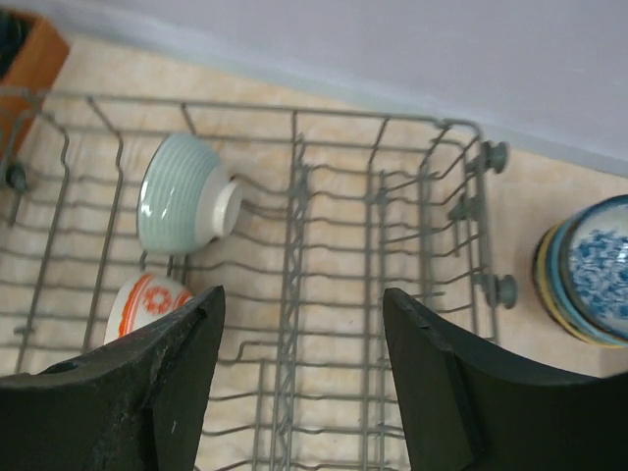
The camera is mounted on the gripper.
- Compute the depth of pixel (484, 311) in camera coordinates. Reply in plain English.
- Looks like 39.1 centimetres.
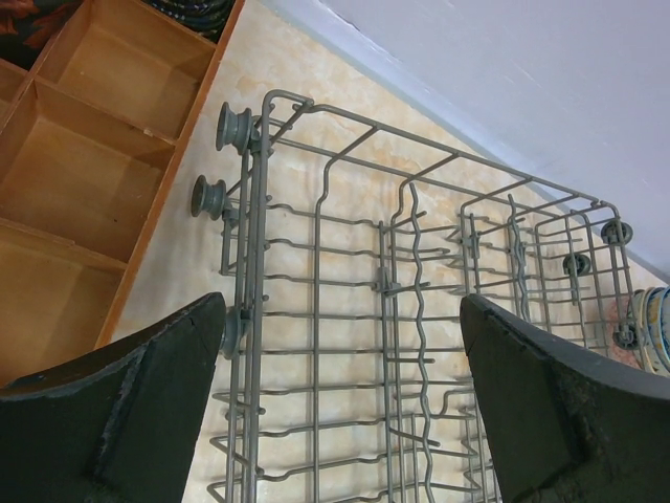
- Compute the depth of pixel (543, 236) in camera coordinates. Reply in plain English.
- Looks like 54.3 centimetres.
